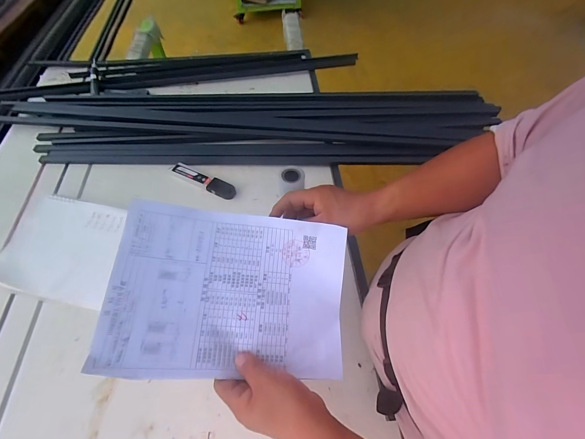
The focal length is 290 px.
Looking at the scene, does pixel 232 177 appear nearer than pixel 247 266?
No

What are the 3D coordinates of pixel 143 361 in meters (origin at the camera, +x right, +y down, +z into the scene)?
(-0.167, 0.159, 0.327)

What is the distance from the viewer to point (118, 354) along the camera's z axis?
322mm

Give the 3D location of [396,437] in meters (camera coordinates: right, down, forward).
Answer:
(0.139, 0.292, 0.391)

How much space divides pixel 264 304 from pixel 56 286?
0.389m

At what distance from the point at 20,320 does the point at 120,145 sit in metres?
0.396

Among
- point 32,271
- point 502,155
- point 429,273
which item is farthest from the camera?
point 32,271

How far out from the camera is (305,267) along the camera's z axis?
0.414 meters

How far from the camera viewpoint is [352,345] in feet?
1.534

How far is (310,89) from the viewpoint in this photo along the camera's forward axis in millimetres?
842

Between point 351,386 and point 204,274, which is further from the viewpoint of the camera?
point 351,386

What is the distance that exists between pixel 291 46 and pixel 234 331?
1.014 m

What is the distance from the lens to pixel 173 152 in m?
0.673

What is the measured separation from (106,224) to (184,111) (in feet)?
1.110

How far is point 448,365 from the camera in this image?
0.277 meters

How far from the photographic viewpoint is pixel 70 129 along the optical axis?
27.70 inches

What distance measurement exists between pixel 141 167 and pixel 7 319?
1.183 ft

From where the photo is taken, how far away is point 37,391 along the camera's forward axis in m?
0.434

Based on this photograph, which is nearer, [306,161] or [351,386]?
[351,386]

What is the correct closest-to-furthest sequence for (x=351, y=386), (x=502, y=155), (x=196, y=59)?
1. (x=502, y=155)
2. (x=351, y=386)
3. (x=196, y=59)

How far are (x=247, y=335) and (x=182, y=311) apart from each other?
0.087m

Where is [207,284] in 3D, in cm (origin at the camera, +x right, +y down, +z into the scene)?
(-11.2, 8.6, 38.6)

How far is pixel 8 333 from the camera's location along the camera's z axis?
47.6 cm
